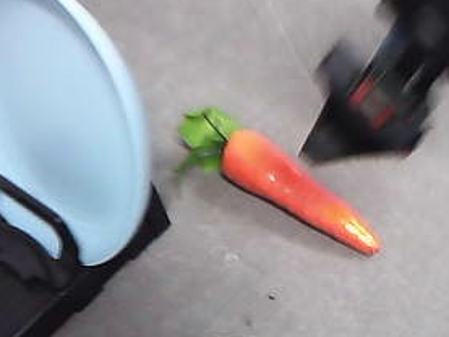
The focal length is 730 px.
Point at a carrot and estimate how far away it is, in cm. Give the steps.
Location: (248, 157)
Edges: (180, 131), (354, 210)
Size in pixels = √((354 - 180)² + (210 - 131)²) = 191 px
Real size ≈ 15.0 cm
Distance from the camera = focal length · real size / size in pixels = 730 · 15.0 / 191 = 57.3 cm
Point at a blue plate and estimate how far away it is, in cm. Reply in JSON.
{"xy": [42, 104], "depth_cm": 50.5}
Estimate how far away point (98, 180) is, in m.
0.50
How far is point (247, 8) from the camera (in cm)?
69.4
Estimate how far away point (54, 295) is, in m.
0.51
